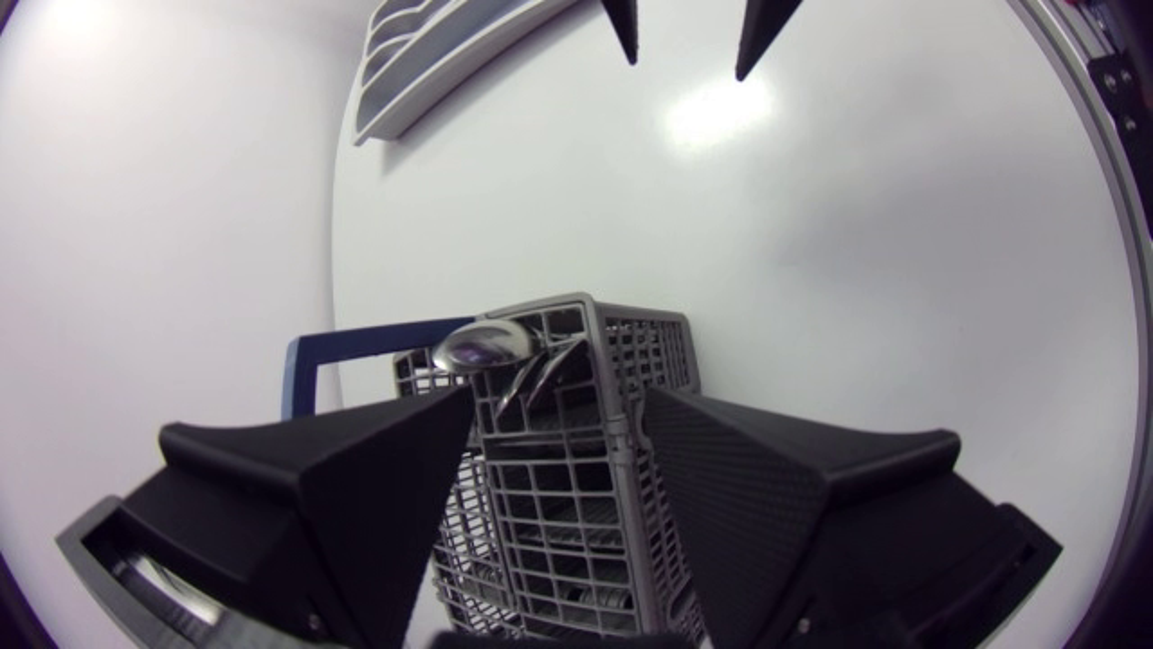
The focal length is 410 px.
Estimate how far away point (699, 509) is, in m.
0.075
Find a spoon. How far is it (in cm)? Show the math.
Position in the image: (481, 343)
Edge pixels: (433, 356), (534, 334)
Size in pixels = sqrt((534 - 433)**2 + (356 - 334)**2) = 103 px
True size ~ 4.1 cm
Distance = focal length * true size / size in pixels = 410 * 4.1 / 103 = 16.3 cm
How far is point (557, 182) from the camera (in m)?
0.322
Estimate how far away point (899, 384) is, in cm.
16.7
